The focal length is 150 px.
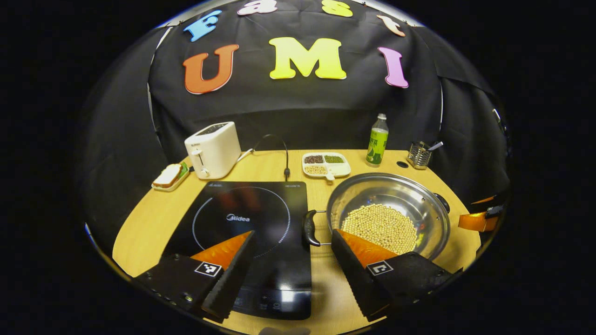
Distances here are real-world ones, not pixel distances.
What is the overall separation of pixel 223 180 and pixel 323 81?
608mm

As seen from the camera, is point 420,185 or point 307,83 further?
point 307,83

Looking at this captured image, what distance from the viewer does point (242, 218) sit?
25.3cm

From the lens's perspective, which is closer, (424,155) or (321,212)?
(321,212)

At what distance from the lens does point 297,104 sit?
597mm

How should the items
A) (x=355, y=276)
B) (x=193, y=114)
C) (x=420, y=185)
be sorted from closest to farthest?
(x=355, y=276) < (x=420, y=185) < (x=193, y=114)

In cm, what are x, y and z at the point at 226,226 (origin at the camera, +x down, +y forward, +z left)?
(11.5, 23.2, 12.8)

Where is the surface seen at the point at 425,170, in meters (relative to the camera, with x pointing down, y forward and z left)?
(0.002, 0.457, -0.542)

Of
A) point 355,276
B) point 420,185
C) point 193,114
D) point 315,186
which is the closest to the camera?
point 355,276

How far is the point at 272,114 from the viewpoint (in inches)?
24.01

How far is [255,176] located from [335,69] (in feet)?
2.024

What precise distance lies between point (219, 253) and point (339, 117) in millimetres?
703

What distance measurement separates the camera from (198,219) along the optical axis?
0.778ft

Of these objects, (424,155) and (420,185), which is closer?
(420,185)

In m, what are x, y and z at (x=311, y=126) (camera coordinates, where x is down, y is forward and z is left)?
(-0.230, 0.654, -0.067)

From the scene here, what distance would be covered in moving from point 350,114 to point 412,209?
54.5 centimetres

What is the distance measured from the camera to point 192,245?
18.0 centimetres

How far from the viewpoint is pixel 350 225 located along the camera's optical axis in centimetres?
27.1

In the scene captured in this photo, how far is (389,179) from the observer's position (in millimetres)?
314

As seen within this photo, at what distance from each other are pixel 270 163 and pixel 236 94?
1.283 feet

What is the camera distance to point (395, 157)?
1.792 feet

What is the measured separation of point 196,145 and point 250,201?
258mm

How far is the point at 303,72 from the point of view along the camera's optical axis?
51.4 centimetres
